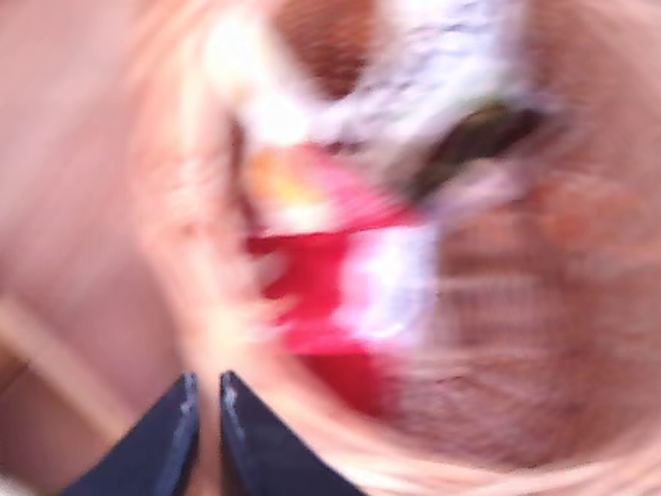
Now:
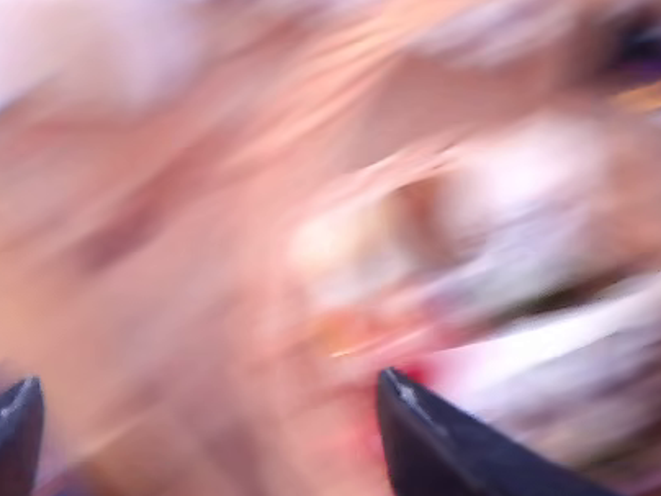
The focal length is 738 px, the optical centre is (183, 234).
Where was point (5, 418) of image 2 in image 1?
on the gripper
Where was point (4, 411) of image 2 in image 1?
on the gripper
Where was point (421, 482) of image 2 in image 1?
on the gripper
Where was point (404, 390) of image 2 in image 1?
on the gripper
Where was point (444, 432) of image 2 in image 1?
on the gripper
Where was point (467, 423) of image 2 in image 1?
on the gripper
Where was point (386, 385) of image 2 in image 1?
on the gripper
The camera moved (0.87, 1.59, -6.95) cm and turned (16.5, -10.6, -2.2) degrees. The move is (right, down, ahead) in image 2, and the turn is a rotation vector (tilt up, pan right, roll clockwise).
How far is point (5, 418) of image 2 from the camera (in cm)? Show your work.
Match in image 1: it moves with the camera, so can't triangulate
Estimated depth ≈ 11.2 cm
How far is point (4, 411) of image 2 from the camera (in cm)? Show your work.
Match in image 1: it moves with the camera, so can't triangulate
Estimated depth ≈ 11.5 cm
